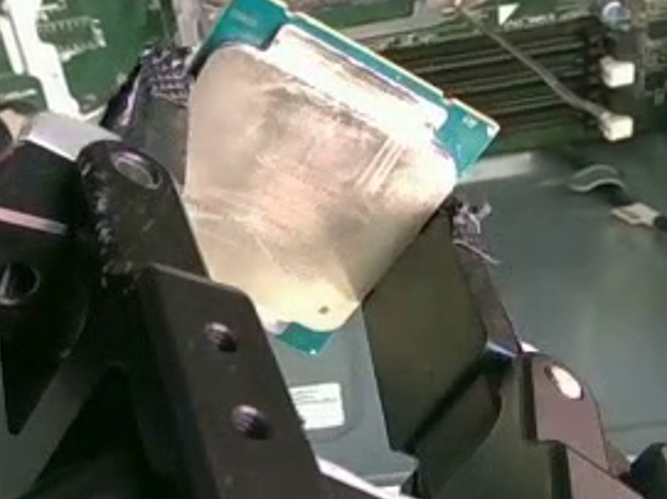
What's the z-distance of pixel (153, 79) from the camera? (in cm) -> 13.4 cm.
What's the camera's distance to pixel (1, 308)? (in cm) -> 10.5 cm.
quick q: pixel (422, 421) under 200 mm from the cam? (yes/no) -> Yes.
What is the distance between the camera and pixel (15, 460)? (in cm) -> 9.8 cm.
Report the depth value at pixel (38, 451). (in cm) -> 9.5 cm.
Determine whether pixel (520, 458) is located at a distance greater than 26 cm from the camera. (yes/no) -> No.
